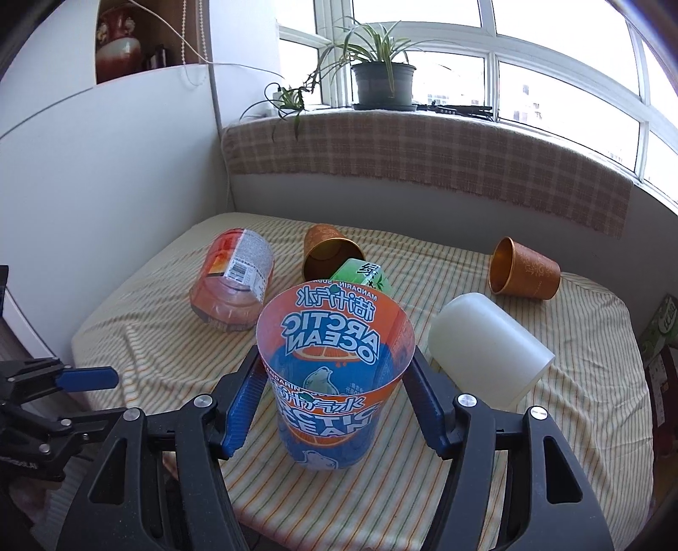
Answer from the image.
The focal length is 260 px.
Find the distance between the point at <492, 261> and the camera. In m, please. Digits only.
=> 0.302
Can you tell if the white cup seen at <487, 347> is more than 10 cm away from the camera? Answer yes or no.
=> yes
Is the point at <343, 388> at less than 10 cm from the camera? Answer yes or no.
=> no
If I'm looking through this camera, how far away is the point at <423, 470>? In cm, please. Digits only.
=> 14.7
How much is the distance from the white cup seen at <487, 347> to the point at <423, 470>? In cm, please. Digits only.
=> 10.1
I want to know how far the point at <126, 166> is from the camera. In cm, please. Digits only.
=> 35.9
